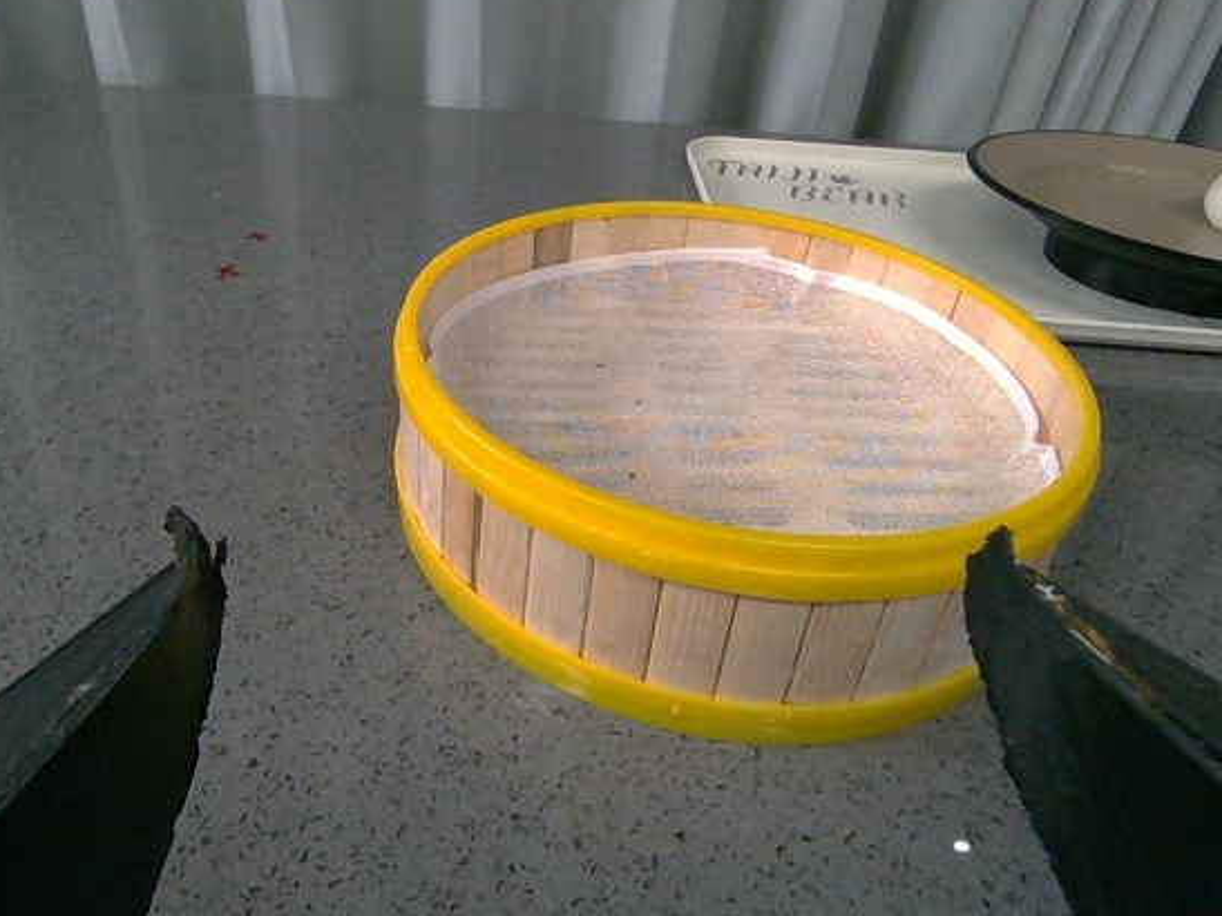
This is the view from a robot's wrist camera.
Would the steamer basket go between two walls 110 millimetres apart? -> no
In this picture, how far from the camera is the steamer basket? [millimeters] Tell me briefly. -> That's 217 millimetres.
